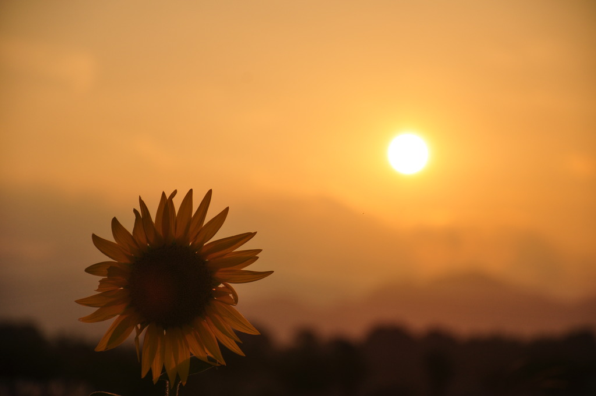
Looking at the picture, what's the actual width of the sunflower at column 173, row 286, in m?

0.193 m.

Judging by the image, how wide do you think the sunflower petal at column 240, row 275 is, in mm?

14 mm.

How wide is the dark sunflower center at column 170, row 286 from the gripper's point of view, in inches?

3.4 in.

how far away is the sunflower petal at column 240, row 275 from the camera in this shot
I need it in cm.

81.9 cm.

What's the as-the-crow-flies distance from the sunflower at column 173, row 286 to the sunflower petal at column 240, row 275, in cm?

7.1 cm.

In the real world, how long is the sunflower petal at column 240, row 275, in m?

0.062 m.

